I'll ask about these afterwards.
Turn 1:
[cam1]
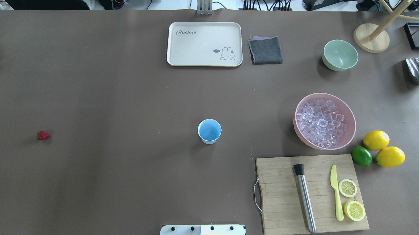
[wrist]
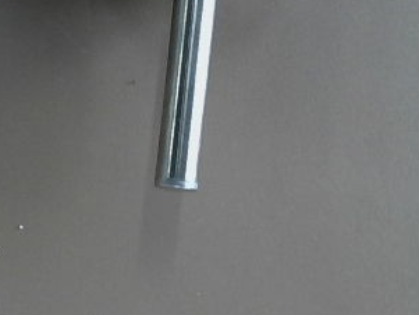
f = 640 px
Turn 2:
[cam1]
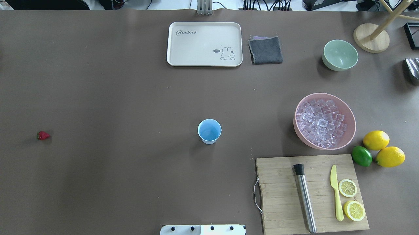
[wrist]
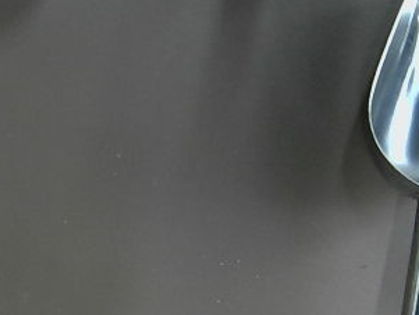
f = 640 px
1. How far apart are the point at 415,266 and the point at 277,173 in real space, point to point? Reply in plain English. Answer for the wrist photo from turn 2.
A straight line from the point at 415,266 to the point at 277,173 would be 10.2 cm long.
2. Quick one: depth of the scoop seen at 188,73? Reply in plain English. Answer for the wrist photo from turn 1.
The distance from the camera to the scoop seen at 188,73 is 27.2 cm.
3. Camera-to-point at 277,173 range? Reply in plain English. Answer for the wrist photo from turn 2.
The depth at the point at 277,173 is 41.6 cm.
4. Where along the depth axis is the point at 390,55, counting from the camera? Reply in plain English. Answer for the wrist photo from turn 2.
Measured from the camera, the point at 390,55 is 40.2 cm away.
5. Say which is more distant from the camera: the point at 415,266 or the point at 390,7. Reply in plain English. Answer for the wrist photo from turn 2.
Comparing how far the point at 415,266 and the point at 390,7 are from the camera, the farther is the point at 390,7.
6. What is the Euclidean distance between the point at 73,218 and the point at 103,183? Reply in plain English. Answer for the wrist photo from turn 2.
From the point at 73,218 to the point at 103,183 it is 3.0 cm.
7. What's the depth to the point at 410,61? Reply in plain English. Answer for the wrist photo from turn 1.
The depth at the point at 410,61 is 34.6 cm.
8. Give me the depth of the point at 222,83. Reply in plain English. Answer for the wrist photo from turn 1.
Looking through the camera, the point at 222,83 is about 32.7 cm away.
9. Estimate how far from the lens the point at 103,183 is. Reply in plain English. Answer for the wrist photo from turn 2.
As far as I can tell, the point at 103,183 is 40.7 cm from the camera.
